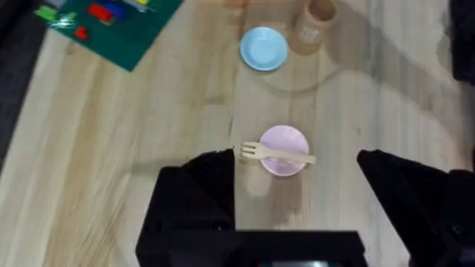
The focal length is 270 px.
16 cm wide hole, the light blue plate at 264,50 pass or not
Yes.
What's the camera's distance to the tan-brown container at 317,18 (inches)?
Roughly 17.7 in.
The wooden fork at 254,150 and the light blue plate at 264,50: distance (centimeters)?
Roughly 17.5 cm.
